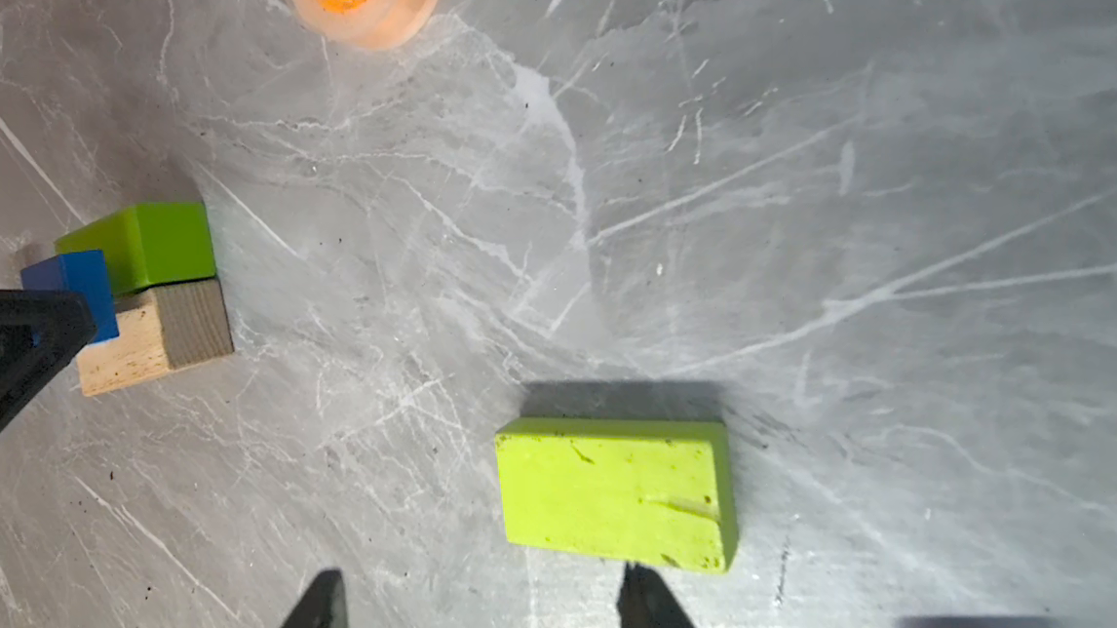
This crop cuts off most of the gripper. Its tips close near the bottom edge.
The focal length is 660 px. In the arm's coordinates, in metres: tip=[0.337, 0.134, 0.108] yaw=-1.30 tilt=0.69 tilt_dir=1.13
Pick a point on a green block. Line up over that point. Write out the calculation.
Green block: pixel (607, 488)
Going straight down, the gripper lands at: (652, 435)
Offset right in the picture: about -0.011 m
Offset up in the picture: about -0.015 m
Picture right, in the arm's axes = (cos(yaw), sin(yaw)) = (cos(-1.30), sin(-1.30)) = (0.267, -0.964)
Picture up, in the arm's axes = (-sin(yaw), cos(yaw)) = (0.964, 0.267)
Move = offset right * picture right + offset up * picture up = -0.011 * (0.267, -0.964) + (-0.015) * (0.964, 0.267) = (-0.017, 0.007) m
New position = tip + move = (0.337, 0.134) + (-0.017, 0.007) = (0.320, 0.141) m
Length of the move = sqrt((-0.017)^2 + 0.007^2) = 0.018 m
Already lined up (within 0.02 m)? 0.018 < 0.02, so yes
